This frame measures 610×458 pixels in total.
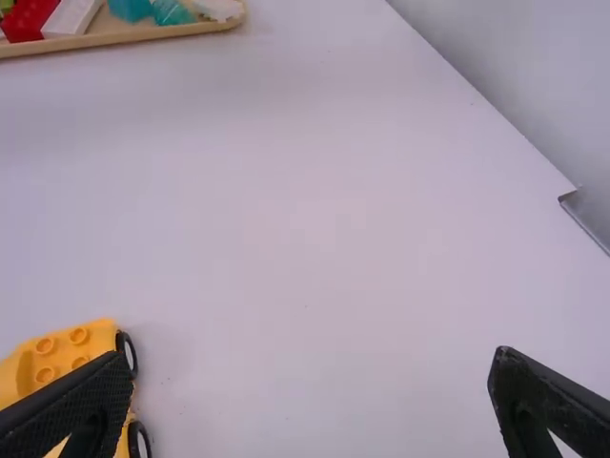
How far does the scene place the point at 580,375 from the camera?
0.233m

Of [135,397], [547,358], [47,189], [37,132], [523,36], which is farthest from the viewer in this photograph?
[523,36]

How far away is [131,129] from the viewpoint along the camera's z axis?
0.317m

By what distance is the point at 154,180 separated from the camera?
0.289 meters

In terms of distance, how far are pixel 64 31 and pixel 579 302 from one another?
0.500 meters

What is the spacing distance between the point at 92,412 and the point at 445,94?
40.4 centimetres

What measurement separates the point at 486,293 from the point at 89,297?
264 mm

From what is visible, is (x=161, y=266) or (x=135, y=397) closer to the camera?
(x=135, y=397)

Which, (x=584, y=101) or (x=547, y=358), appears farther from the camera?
(x=584, y=101)

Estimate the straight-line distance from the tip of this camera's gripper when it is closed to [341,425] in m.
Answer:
0.133

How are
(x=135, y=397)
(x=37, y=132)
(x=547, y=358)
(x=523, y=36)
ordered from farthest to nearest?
(x=523, y=36) > (x=37, y=132) > (x=547, y=358) > (x=135, y=397)

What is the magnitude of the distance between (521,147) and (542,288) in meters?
0.151

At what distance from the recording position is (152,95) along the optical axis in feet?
1.127

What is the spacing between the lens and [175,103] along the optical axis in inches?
13.41

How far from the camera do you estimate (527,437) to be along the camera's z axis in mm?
81

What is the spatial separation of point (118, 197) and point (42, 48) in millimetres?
205

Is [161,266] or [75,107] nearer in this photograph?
[161,266]

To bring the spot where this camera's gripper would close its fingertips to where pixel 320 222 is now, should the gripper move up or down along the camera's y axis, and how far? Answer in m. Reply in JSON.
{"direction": "up", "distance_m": 0.043}

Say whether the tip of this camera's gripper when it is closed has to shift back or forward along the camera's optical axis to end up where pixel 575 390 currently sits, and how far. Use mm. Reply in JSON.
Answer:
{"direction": "back", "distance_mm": 26}

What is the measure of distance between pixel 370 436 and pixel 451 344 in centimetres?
7.7

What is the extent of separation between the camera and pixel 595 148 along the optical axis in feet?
1.065

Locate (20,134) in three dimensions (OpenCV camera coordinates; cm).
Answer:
(-23.4, -8.1, 30.3)

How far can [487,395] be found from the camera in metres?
0.221

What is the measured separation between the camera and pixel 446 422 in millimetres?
211

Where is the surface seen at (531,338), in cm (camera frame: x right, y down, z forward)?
(14.8, 6.9, 24.4)

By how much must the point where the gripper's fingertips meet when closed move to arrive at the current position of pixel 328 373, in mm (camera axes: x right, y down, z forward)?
(12, 48, 126)

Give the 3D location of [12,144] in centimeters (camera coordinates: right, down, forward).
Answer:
(-23.5, -7.1, 29.7)
